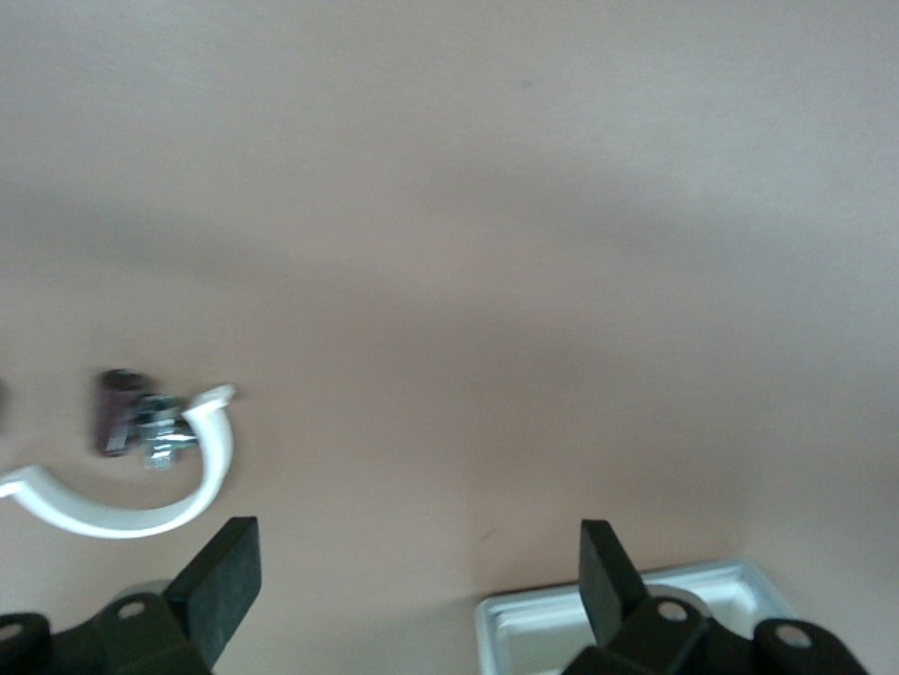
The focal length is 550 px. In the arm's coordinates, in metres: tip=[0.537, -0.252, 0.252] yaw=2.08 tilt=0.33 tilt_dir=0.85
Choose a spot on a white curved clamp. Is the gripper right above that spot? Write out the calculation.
White curved clamp: pixel (33, 485)
Where the gripper would land: (398, 294)
Gap right in the image ≈ -0.292 m
Gap up in the image ≈ -0.136 m
Image right, in the arm's axes = (cos(yaw), sin(yaw)) = (cos(2.08), sin(2.08)) = (-0.487, 0.873)
Image up, in the arm's axes = (-sin(yaw), cos(yaw)) = (-0.873, -0.487)
Move = gap right × image right + gap up × image up = -0.292 × (-0.487, 0.873) + (-0.136) × (-0.873, -0.487) = (0.261, -0.189) m
Goal = tip + move = (0.537, -0.252) + (0.261, -0.189) = (0.798, -0.441) m
Length of the move = √(0.261² + (-0.189)²) = 0.322 m
Lined up (within 0.02 m)? 0.322 ≥ 0.02, so no
